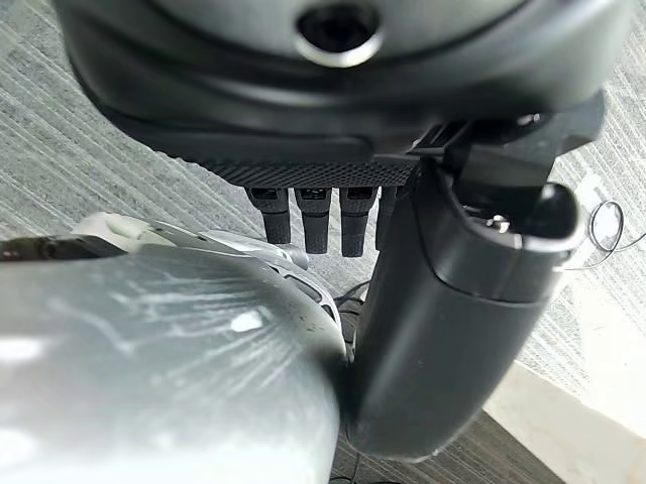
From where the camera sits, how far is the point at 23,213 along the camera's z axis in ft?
1.50

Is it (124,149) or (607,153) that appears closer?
(124,149)

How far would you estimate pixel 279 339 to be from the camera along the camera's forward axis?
90 mm

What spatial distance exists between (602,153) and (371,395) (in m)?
0.84

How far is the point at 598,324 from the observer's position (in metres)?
0.76

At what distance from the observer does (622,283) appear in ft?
2.46

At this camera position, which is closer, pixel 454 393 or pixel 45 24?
pixel 454 393

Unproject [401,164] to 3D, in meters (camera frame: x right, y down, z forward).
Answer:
(0.015, -0.021, 0.072)

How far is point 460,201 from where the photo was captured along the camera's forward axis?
6.1cm

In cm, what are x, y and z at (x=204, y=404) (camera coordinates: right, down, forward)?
(-2.7, 3.0, 6.2)

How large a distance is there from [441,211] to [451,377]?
40mm

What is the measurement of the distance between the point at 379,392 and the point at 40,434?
67mm

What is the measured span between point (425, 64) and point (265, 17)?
0.073ft

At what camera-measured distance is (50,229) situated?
0.47m

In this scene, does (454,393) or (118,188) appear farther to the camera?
(118,188)

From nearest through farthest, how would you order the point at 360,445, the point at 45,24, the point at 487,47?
the point at 487,47
the point at 360,445
the point at 45,24

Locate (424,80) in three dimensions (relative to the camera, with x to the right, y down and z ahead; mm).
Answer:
(13, -25, 44)

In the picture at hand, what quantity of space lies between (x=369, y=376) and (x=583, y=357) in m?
0.95

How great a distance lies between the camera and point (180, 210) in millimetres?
496

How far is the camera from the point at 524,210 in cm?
6.1

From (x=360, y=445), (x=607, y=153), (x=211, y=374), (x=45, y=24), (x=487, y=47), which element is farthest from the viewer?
(x=607, y=153)

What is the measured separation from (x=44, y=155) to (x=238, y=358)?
581 millimetres

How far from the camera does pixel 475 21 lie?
0.04m
